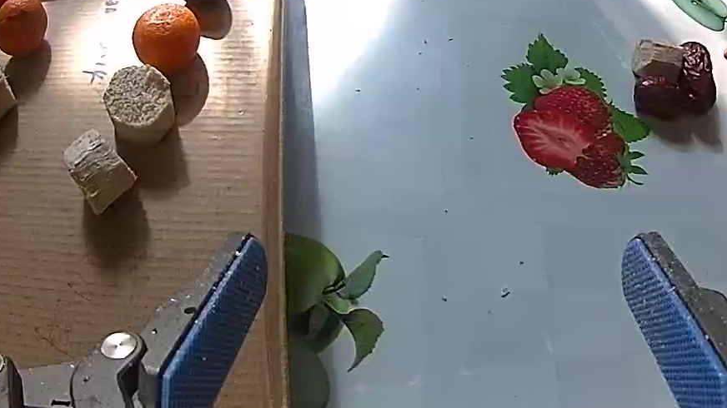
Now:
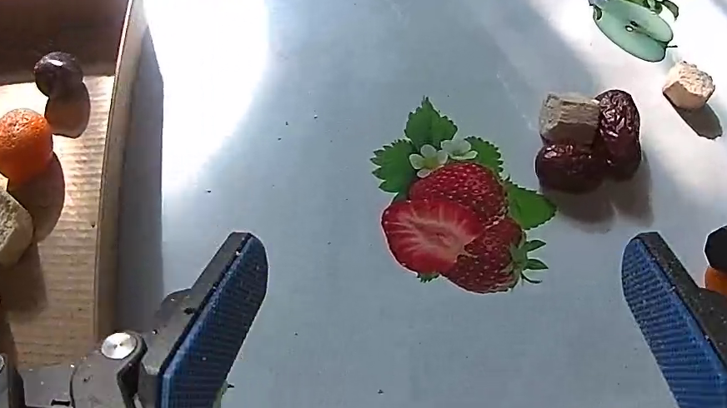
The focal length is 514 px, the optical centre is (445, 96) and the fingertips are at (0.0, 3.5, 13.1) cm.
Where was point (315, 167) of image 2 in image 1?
[453, 78]
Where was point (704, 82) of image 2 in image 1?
out of view
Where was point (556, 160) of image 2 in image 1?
[651, 87]
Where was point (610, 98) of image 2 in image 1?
[690, 47]
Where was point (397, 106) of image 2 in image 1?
[518, 38]
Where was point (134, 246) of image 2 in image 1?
[292, 131]
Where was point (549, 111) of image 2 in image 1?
[643, 52]
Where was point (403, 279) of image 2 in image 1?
[534, 171]
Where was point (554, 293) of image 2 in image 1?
[654, 194]
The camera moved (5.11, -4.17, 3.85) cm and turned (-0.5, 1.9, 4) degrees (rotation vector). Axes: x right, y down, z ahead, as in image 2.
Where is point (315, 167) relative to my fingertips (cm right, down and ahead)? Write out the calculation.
In image 1: (453, 78)
Lens distortion: small
Without the rotation = (453, 78) rotated by (0.5, -1.9, -4) degrees = (435, 74)
Parallax in x = 435 - 315 = 120 px
Pixels from centre = 435 - 445 = -10 px
Depth = (focal length * move right - pixels from centre * move ahead) / parallax = (514 * 5.11 - (-10) * 3.85) / 120 = (2626.54 - (-38.5)) / 120 = 2665.04 / 120 = 22.2 cm
Right of the camera ~ -5.8 cm
Down from the camera ~ 3.2 cm
From the fingertips = (right, down, depth) - fingertips = (-5.8, 3.2, 22.2) - (0.0, 3.5, 13.1) = (-5.8, -0.3, 9.1) cm
Between the fingers? no
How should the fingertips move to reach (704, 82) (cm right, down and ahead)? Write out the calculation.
In image 1: out of view, so can't triangulate
Estimated depth ~ 26.7 cm
Right of the camera ~ 14.8 cm
Down from the camera ~ -0.8 cm
From the fingertips = (right, down, depth) - fingertips = (14.8, -0.8, 26.7) - (0.0, 3.5, 13.1) = (14.8, -4.3, 13.6) cm
Between the fingers? no
